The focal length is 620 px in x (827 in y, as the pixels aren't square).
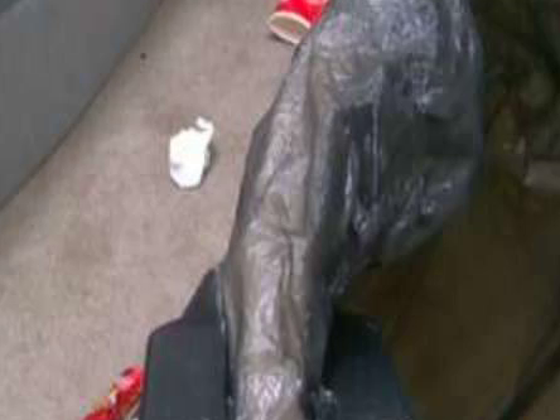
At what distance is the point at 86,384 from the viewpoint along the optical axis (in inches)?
23.23

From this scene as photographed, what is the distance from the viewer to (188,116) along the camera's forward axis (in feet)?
2.880

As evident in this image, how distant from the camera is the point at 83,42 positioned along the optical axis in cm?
83.5

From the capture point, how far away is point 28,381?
0.587 meters

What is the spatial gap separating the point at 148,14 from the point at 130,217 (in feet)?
1.219

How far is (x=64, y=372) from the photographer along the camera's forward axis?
0.597 metres

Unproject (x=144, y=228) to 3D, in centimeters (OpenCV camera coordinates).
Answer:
(-16.5, 1.7, 73.4)

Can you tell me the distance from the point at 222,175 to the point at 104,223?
0.159 m

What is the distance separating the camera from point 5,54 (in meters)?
0.684

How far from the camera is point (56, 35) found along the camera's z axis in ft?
2.523

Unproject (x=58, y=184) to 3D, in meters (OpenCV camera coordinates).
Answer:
(-0.287, -0.025, 0.773)

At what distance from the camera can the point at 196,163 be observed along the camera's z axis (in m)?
0.785

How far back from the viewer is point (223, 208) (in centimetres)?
76.1

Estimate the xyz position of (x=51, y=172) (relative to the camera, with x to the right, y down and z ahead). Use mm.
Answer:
(-303, -38, 789)
